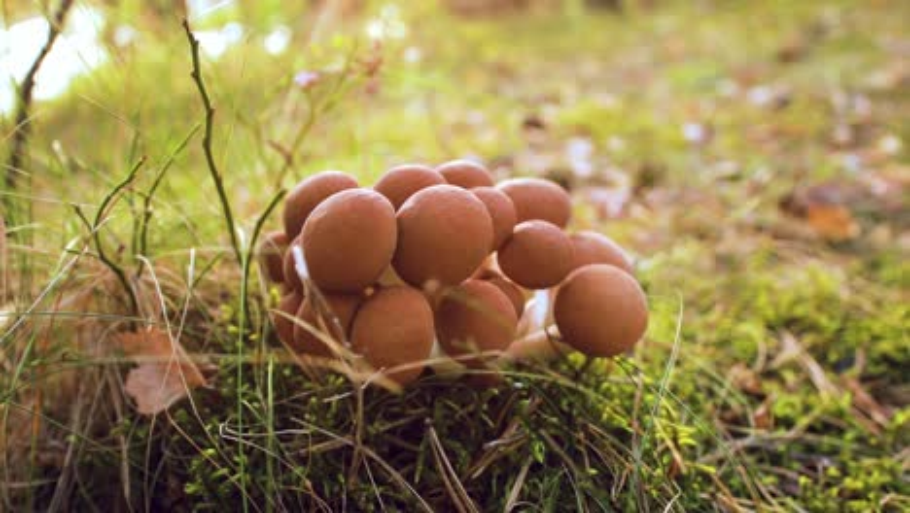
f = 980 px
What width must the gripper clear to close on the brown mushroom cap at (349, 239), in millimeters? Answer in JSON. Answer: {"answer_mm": 25}
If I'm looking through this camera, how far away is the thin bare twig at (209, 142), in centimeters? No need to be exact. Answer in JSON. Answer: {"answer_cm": 24}
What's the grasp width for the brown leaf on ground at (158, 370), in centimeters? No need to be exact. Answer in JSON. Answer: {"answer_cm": 2}
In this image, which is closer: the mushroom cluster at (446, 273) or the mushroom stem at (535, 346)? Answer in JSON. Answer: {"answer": "mushroom cluster"}
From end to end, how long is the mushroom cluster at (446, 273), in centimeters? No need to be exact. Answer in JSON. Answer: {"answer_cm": 9}
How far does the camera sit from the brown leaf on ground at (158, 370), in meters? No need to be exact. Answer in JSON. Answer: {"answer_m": 0.26}
